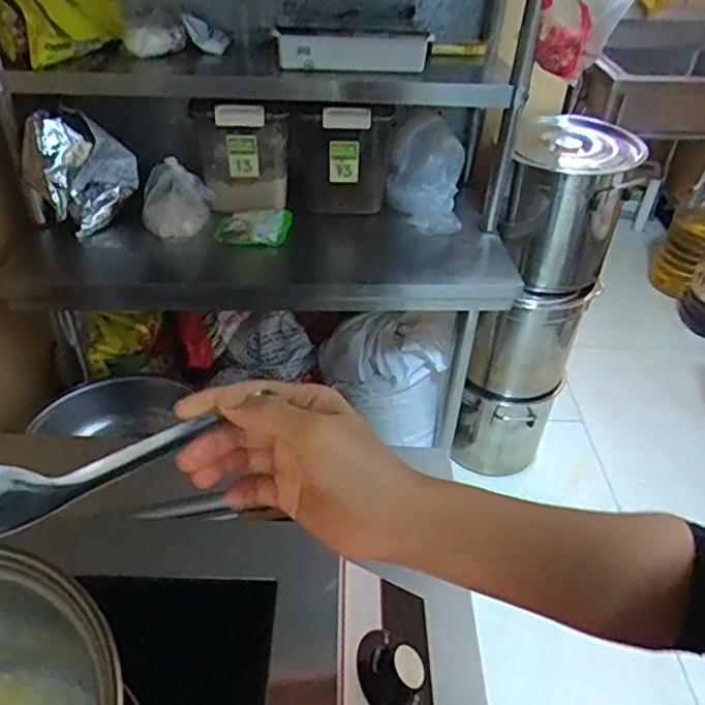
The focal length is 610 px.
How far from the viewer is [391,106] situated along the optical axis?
3.853 feet

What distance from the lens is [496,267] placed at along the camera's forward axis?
119.8 cm

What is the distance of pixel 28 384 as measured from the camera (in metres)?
1.254

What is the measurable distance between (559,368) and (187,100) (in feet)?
3.396

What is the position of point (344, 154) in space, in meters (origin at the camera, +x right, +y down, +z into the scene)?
(-0.016, -0.399, 1.232)

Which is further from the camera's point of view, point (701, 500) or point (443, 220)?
point (701, 500)

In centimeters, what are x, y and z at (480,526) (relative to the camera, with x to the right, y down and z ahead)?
(6.7, 9.2, 32.3)

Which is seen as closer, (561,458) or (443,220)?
(443,220)

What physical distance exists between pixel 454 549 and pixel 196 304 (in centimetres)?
97.1

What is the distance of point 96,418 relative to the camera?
1.158m

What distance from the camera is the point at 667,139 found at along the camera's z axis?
97.74 inches

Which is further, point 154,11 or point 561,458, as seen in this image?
point 561,458

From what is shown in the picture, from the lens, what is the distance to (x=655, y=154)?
100.90 inches

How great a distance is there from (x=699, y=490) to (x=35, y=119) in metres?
1.762

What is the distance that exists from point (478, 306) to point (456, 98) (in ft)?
1.288

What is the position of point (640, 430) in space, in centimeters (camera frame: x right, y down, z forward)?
(84.8, 23.0, 179.9)

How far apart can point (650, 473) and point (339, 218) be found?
109.0cm

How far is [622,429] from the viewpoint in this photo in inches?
69.71

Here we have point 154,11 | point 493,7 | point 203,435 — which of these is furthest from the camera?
point 493,7

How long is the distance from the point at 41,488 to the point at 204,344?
1.156 metres

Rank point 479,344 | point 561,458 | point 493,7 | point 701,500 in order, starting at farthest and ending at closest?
point 561,458
point 701,500
point 479,344
point 493,7

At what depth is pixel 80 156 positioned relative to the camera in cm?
112.8

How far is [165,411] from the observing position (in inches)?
48.22
